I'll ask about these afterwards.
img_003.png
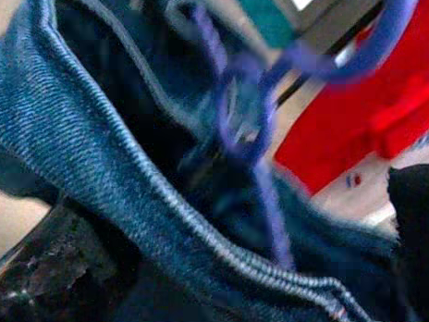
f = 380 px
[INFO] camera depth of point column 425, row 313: 7.8 cm
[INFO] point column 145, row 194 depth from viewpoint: 6.7 cm
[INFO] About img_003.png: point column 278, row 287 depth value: 6.8 cm
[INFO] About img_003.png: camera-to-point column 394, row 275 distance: 9.0 cm
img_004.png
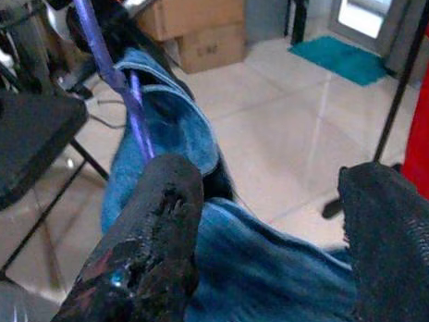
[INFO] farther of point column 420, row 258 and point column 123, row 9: point column 123, row 9
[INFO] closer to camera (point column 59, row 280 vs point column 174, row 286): point column 174, row 286
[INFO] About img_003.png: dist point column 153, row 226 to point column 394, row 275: 6.2 cm
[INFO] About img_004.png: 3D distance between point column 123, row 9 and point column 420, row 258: 24.6 cm
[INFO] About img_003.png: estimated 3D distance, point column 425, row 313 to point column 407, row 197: 2.6 cm
